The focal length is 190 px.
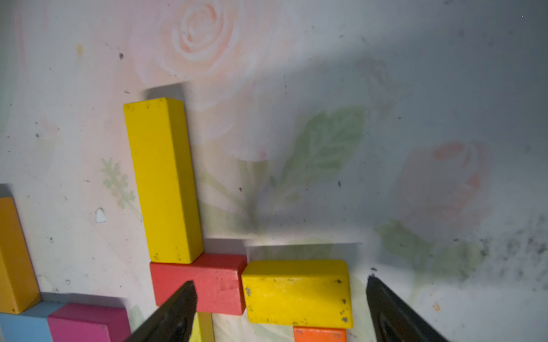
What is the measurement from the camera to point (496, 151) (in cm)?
8.9

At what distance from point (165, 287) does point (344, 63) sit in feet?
0.529

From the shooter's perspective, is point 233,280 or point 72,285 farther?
point 72,285

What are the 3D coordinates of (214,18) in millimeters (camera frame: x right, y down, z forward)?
(-34, -81, 107)

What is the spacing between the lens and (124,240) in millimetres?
144

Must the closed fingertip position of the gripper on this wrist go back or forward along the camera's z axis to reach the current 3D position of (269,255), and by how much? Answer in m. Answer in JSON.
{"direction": "forward", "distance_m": 0.026}

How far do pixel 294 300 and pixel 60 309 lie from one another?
0.656ft

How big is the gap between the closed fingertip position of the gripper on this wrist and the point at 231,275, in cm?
3.0

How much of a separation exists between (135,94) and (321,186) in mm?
130

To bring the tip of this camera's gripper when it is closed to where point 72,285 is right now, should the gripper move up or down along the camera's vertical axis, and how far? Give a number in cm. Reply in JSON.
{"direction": "down", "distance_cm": 3.6}

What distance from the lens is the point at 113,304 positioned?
156 millimetres

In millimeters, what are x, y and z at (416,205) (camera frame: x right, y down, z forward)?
(73, 14, 99)

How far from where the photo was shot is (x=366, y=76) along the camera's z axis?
9.6 cm

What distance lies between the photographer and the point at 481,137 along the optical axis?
0.090 metres

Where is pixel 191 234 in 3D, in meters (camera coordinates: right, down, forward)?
(-0.052, 0.034, 0.118)

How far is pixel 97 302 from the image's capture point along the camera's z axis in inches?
6.27

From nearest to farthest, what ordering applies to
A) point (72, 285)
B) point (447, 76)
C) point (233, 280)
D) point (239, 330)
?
point (447, 76), point (233, 280), point (239, 330), point (72, 285)

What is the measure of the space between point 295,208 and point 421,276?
0.076 m

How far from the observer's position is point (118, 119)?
0.130 m

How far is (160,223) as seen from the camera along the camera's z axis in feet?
0.386

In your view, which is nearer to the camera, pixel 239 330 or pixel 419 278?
pixel 419 278

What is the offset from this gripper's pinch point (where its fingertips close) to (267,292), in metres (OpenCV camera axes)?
(-0.005, 0.011, 0.013)

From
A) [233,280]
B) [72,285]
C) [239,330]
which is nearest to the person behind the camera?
[233,280]

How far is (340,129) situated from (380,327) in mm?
86

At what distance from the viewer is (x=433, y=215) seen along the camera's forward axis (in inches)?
3.88

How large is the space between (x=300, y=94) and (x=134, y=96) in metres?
0.107

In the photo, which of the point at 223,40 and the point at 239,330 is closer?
the point at 223,40
